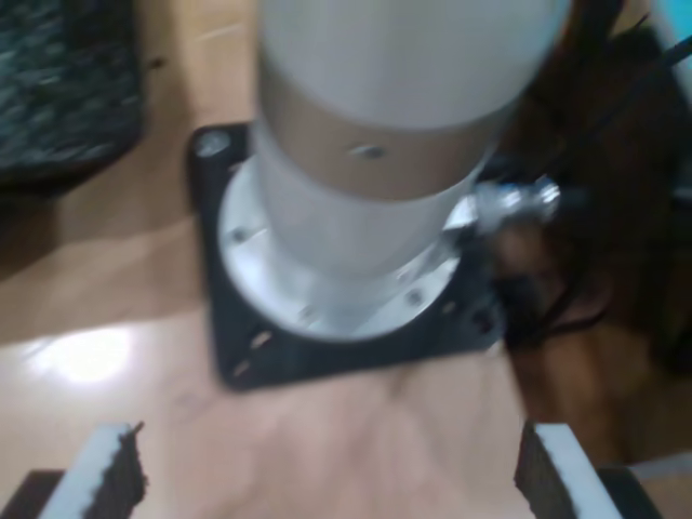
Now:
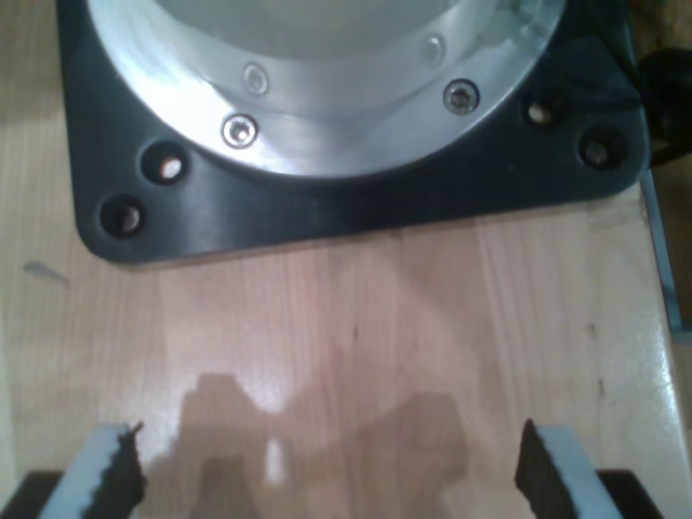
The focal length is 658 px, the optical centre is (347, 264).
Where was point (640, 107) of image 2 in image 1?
[498, 302]
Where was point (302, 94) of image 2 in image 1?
[337, 298]
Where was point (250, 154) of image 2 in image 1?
[310, 327]
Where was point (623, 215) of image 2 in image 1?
[494, 358]
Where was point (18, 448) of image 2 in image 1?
[172, 503]
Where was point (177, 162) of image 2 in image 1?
[262, 334]
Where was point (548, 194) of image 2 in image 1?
[457, 347]
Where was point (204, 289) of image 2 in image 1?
[279, 403]
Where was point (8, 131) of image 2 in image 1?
[164, 319]
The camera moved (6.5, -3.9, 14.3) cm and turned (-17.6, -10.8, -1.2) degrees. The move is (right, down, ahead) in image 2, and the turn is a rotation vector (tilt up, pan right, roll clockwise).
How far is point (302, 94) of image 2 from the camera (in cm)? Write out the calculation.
Match in image 1: (337, 298)
Lens distortion: small
Corrected for the turn = (337, 298) rotated by (17.6, 10.8, 1.2) degrees = (466, 92)
Parallax in x = 466 − 302 = 164 px
Pixels from centre = 466 − 347 = 119 px
Depth = (focal length × move right − pixels from centre × move ahead) ÷ parallax = (658 × 6.5 − 119 × 14.3) ÷ 164 = (4277 − 1701.7) ÷ 164 = 2575.3 ÷ 164 = 15.7 cm
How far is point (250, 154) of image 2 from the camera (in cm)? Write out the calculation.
Match in image 1: (310, 327)
Lens distortion: small
Corrected for the turn = (310, 327) rotated by (17.6, 10.8, 1.2) degrees = (437, 122)
Parallax in x = 437 − 250 = 187 px
Pixels from centre = 437 − 347 = 90 px
Depth = (focal length × move right − pixels from centre × move ahead) ÷ parallax = (658 × 6.5 − 90 × 14.3) ÷ 187 = (4277 − 1287) ÷ 187 = 2990 ÷ 187 = 16.0 cm
